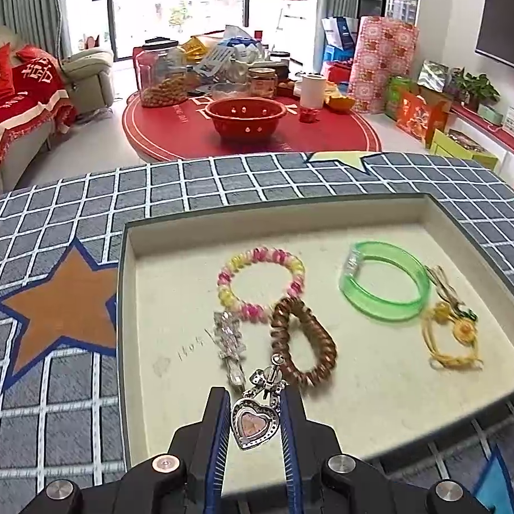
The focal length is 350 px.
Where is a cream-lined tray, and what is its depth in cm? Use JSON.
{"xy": [386, 399], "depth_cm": 20.1}
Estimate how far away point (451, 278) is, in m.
0.278
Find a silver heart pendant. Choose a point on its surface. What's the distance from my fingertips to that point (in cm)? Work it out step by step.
Where the fingertips would meet: at (255, 398), depth ≈ 13.1 cm
Silver heart pendant: at (256, 421), depth ≈ 12.3 cm
Forward = object depth - fingertip depth = 12.3 - 13.1 = -0.8 cm
Right of the fingertips ≈ 0.0 cm
Down from the fingertips ≈ 0.7 cm
Straight-line distance = √(forward² + right² + down²) = √((-0.8)² + 0.0² + 0.7²) = 1.1 cm
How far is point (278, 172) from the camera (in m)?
0.389
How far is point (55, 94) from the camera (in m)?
1.472
